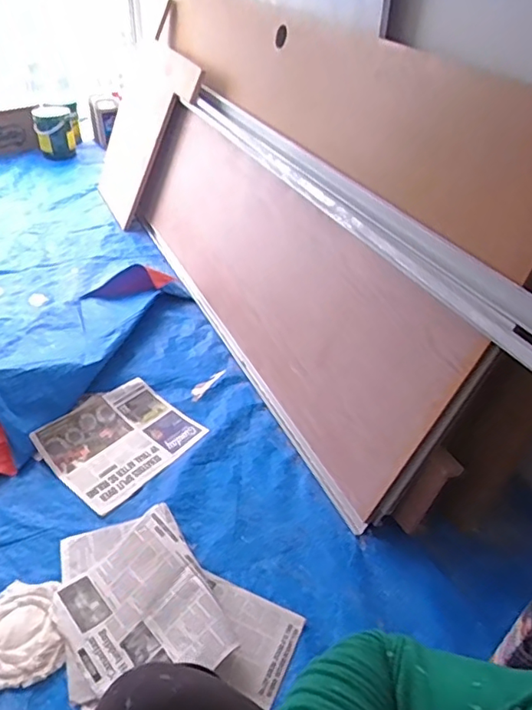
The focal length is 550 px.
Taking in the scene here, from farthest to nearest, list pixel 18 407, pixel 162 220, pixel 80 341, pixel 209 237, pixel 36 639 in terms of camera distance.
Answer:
pixel 162 220 > pixel 209 237 > pixel 80 341 > pixel 18 407 > pixel 36 639

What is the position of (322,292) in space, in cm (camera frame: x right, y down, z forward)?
(13.2, -14.6, 127.8)

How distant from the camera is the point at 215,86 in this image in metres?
1.90

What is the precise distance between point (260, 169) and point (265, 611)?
1.08m

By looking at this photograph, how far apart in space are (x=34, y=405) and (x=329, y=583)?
774 mm

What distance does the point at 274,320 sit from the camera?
1.42 metres

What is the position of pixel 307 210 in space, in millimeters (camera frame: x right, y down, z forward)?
(100, -346, 1309)

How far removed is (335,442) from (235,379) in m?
0.38

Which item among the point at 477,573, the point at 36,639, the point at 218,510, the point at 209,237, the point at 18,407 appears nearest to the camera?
the point at 36,639

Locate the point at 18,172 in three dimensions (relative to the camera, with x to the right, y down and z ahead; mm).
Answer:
(-1127, -833, 2494)

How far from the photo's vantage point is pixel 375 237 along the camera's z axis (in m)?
1.09

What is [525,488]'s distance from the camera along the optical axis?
1.13 m

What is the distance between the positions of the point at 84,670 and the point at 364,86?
133.3 cm

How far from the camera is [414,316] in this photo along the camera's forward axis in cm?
101.2

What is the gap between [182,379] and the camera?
1.45m

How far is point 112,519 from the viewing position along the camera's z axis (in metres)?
1.13

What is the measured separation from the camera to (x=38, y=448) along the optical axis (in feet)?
3.98

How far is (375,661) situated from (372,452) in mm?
764

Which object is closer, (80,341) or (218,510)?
(218,510)

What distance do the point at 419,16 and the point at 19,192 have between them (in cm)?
177.6

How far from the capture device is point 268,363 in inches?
54.86

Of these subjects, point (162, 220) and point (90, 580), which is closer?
point (90, 580)

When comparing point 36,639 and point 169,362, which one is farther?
point 169,362
